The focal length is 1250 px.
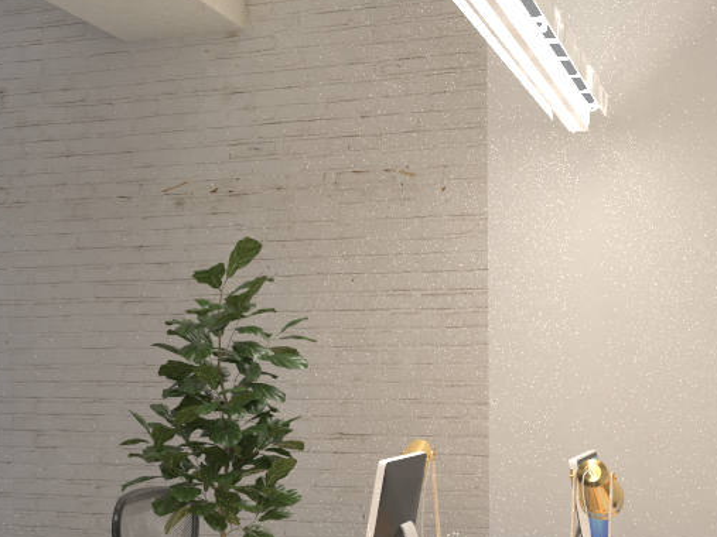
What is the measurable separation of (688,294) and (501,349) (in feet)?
2.50

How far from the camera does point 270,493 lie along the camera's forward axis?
117 inches

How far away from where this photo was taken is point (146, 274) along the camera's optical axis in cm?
566

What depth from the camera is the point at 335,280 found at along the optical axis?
5.39m

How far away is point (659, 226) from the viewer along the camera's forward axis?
5.00 metres

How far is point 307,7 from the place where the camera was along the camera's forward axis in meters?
5.53

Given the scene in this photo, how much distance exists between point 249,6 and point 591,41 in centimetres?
151

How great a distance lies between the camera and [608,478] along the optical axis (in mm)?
3377

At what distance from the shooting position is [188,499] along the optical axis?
291cm

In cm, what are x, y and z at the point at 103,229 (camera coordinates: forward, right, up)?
(575, -117, 18)

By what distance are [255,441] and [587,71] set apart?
1.88 metres

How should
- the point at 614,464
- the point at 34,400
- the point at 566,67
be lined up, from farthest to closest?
the point at 34,400, the point at 614,464, the point at 566,67

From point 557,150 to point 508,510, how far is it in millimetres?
1476

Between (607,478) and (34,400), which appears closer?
(607,478)

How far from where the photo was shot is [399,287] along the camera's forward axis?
17.4ft

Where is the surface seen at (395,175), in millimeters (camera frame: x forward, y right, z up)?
(5343, 154, 389)

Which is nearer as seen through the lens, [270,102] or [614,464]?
[614,464]

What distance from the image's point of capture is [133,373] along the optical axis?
222 inches

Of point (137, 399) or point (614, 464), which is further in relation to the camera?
point (137, 399)

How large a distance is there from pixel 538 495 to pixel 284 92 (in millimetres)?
2040

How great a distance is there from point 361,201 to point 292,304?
54 cm

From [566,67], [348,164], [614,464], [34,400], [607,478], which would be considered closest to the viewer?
[607,478]

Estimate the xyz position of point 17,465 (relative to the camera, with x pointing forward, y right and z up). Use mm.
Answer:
(5797, -1603, -927)
